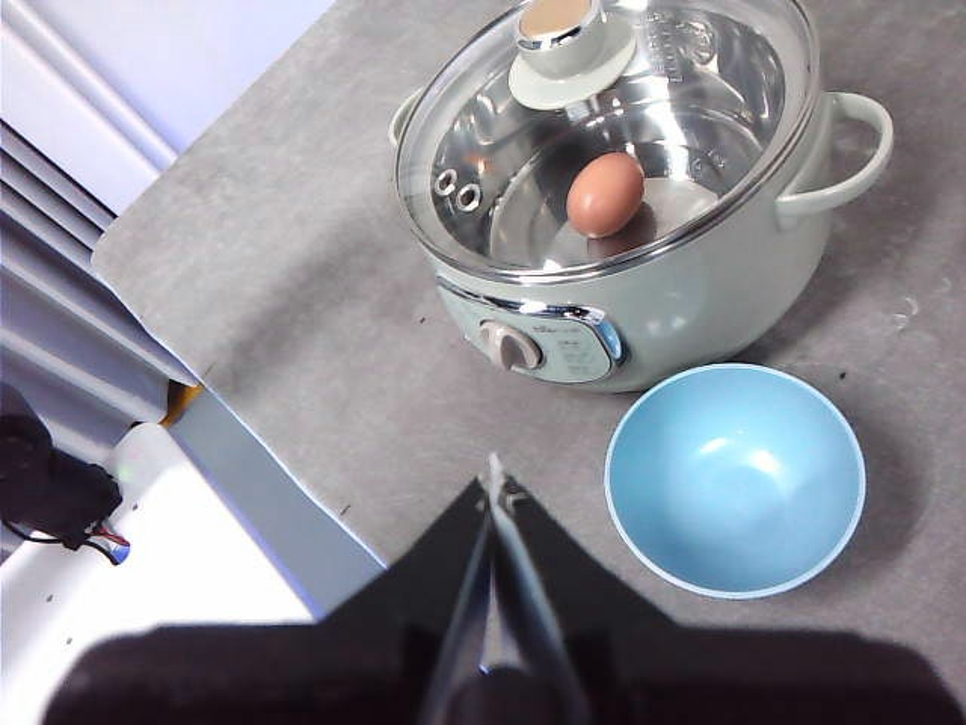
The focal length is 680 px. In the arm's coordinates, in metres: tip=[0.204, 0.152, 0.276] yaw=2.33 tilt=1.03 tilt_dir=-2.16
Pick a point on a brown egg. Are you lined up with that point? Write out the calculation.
Brown egg: at (606, 192)
Where the gripper would land if lowered straight down: (669, 713)
Offset right in the image ≈ 0.012 m, after correcting for the viewing angle (in raw pixels, the point is left of the landing spot)
Offset up in the image ≈ 0.271 m
Image right, in the arm's axes = (cos(yaw), sin(yaw)) = (cos(2.33), sin(2.33)) = (-0.688, 0.725)
Image up, in the arm's axes = (-sin(yaw), cos(yaw)) = (-0.725, -0.688)
Move = offset right × image right + offset up × image up = 0.012 × (-0.688, 0.725) + 0.271 × (-0.725, -0.688) = (-0.205, -0.178) m
New position = tip + move = (0.204, 0.152) + (-0.205, -0.178) = (-0.001, -0.026) m
Length of the move = √((-0.205)² + (-0.178)²) = 0.271 m
Lined up (within 0.02 m)? 0.271 ≥ 0.02, so no
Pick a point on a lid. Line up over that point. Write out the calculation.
Lid: at (710, 104)
Where the gripper would land if lowered straight down: (669, 713)
Offset right in the image ≈ 0.083 m
Offset up in the image ≈ 0.336 m
Image right, in the arm's axes = (cos(yaw), sin(yaw)) = (cos(2.33), sin(2.33)) = (-0.688, 0.725)
Image up, in the arm's axes = (-sin(yaw), cos(yaw)) = (-0.725, -0.688)
Move = offset right × image right + offset up × image up = 0.083 × (-0.688, 0.725) + 0.336 × (-0.725, -0.688) = (-0.301, -0.171) m
New position = tip + move = (0.204, 0.152) + (-0.301, -0.171) = (-0.097, -0.019) m
Length of the move = √((-0.301)² + (-0.171)²) = 0.346 m
Lined up already (within 0.02 m)? 0.346 ≥ 0.02, so no
